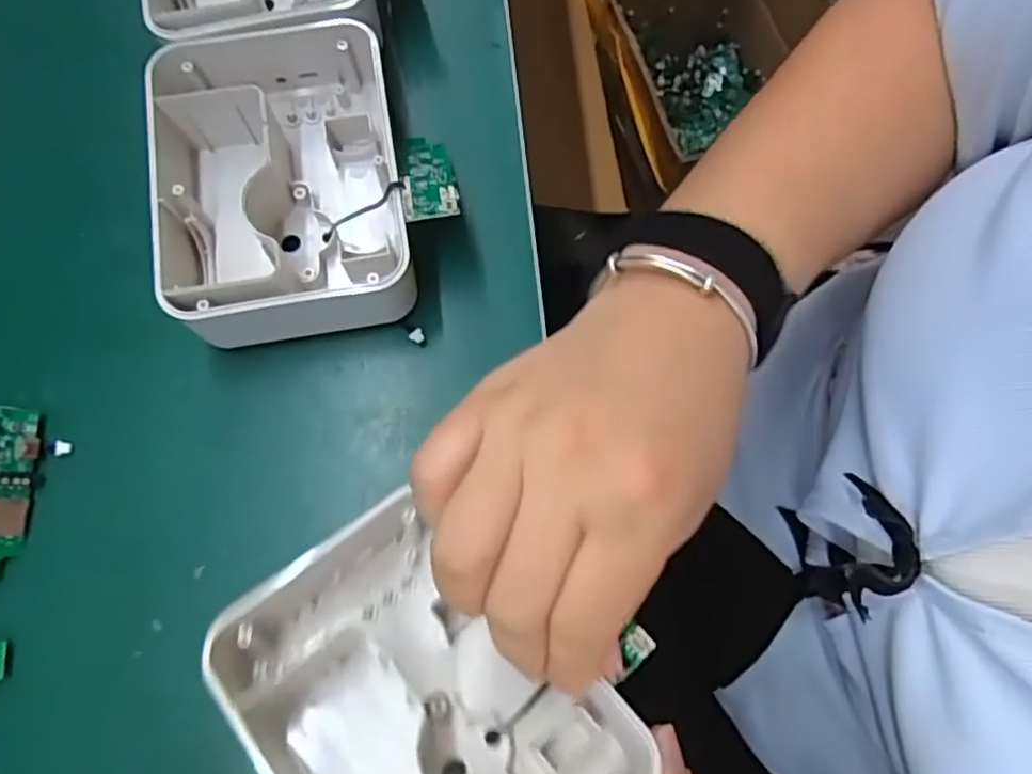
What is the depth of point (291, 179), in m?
0.289
